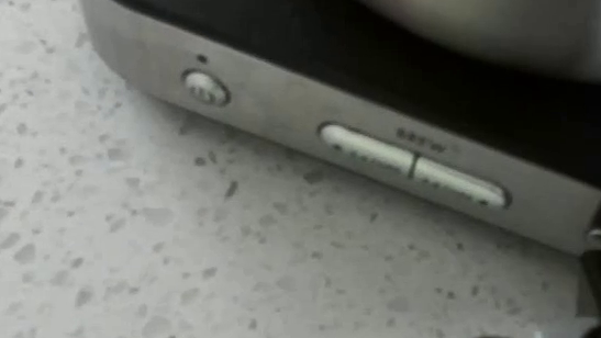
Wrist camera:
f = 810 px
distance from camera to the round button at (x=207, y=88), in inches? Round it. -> ~7 inches
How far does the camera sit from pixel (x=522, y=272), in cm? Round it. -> ~17 centimetres
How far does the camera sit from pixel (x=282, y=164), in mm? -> ~187 millimetres
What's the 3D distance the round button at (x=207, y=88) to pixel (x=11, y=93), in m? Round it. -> ~0.05 metres
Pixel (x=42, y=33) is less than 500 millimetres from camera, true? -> yes
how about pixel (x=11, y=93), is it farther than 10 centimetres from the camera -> yes
